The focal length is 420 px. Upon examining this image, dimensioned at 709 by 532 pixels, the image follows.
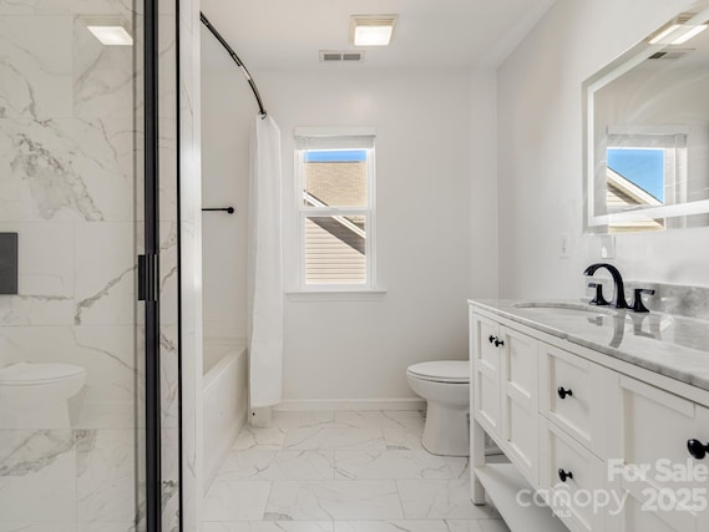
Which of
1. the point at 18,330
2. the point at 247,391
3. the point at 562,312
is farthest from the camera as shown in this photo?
the point at 247,391

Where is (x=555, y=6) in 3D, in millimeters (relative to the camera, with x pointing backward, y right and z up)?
(-2216, 1030, 1336)

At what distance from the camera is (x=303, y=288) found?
9.85 feet

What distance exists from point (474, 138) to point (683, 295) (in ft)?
6.30

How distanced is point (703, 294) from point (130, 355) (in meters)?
1.63

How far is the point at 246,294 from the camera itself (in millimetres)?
2965

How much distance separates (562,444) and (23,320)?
1261 mm

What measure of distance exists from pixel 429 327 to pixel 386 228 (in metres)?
0.76

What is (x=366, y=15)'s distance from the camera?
230cm

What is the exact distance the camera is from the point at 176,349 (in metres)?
1.11

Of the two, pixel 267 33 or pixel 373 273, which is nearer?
pixel 267 33

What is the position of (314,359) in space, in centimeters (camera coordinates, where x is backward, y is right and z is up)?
(-299, -29, -67)

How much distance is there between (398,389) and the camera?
3007 mm

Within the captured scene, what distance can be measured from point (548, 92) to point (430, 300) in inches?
57.8

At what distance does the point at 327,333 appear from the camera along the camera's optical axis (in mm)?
2996

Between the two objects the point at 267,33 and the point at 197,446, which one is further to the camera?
the point at 267,33

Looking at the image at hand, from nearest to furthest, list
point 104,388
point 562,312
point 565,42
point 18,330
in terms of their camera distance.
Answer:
point 18,330
point 104,388
point 562,312
point 565,42

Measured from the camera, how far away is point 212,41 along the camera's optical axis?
257cm

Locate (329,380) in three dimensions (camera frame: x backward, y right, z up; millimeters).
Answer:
(-2993, -181, -816)

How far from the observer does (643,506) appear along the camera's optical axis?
2.73 feet

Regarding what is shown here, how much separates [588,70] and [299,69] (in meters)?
1.80

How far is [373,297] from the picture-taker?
300 cm

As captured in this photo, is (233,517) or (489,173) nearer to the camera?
(233,517)
